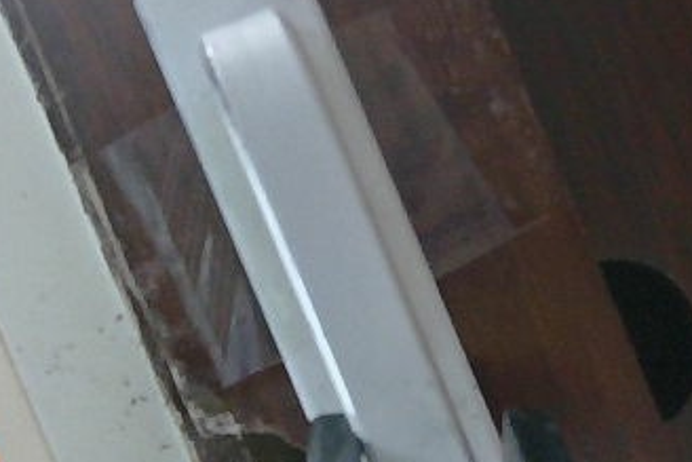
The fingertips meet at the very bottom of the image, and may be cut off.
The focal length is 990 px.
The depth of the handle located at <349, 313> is 148 millimeters.
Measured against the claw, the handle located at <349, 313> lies left.
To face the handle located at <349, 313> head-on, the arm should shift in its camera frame up.
